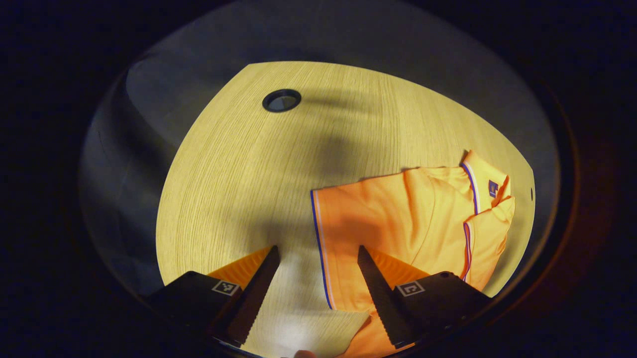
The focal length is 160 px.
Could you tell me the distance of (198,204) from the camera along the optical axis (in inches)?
6.67

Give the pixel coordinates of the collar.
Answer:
[485,181]

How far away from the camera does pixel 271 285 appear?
0.146 meters

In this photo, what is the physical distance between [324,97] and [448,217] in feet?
0.867

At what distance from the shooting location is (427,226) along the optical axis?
6.14 inches

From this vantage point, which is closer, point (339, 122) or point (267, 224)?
point (267, 224)

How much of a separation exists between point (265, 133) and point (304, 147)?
0.060 metres

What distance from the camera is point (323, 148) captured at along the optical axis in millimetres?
185

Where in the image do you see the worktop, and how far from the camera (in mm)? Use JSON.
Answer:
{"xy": [239, 174], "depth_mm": 180}

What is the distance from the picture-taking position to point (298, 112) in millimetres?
201

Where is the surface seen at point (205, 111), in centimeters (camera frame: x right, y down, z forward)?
(-21.1, -15.2, 21.3)

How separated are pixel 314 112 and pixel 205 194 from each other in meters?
0.194

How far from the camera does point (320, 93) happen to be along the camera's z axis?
0.210 metres

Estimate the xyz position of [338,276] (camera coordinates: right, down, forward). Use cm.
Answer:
(2.2, 11.6, 14.6)

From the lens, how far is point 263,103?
0.203 m

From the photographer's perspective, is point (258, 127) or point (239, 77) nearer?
point (258, 127)

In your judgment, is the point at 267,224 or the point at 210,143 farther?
the point at 210,143

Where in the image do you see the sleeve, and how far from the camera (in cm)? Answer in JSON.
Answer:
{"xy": [348, 233], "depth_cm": 15.9}

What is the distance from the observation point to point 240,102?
213 mm

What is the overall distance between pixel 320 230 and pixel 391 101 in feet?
0.784
